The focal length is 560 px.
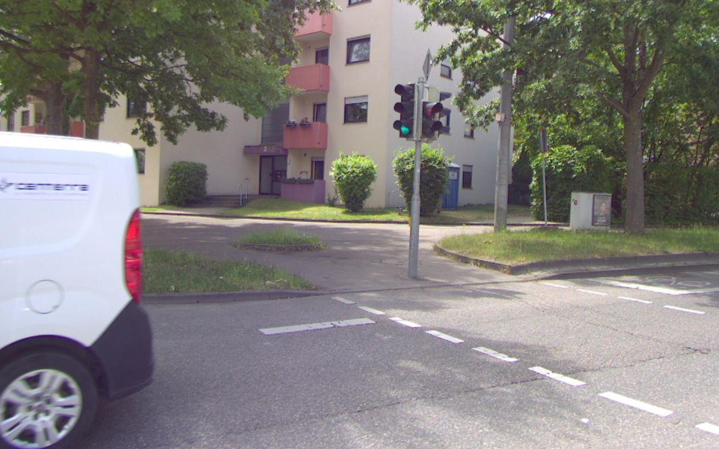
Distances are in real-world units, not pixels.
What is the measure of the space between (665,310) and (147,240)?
23.3 feet

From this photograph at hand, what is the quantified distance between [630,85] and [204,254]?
15027 mm

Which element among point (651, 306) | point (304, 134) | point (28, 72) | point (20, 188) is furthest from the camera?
point (304, 134)

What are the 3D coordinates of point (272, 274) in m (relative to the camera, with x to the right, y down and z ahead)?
(-1.37, 0.75, 8.76)

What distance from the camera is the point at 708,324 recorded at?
700 centimetres

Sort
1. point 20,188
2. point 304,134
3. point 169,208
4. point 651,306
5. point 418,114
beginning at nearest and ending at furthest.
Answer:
1. point 20,188
2. point 169,208
3. point 651,306
4. point 418,114
5. point 304,134

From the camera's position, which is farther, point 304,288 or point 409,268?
point 409,268

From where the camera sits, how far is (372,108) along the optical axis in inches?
1005

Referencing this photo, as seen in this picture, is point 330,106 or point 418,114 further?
point 330,106

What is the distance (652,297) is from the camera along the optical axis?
28.3ft

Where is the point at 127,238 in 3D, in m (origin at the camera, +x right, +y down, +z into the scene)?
(-1.36, 0.08, 3.19)

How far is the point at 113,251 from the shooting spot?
10.3 feet

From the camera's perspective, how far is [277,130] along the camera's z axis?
29280 mm

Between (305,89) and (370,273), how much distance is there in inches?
793

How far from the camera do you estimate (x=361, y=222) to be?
19.8 meters

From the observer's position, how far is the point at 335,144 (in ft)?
88.1

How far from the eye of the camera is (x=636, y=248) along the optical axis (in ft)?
41.3

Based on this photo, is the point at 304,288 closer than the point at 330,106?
Yes

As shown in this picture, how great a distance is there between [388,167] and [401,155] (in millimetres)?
3458

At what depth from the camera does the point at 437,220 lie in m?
21.3

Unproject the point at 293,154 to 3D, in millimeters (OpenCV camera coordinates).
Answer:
(-3470, -3533, 28819)

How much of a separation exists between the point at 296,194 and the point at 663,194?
1565 cm

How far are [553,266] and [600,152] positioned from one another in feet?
48.4
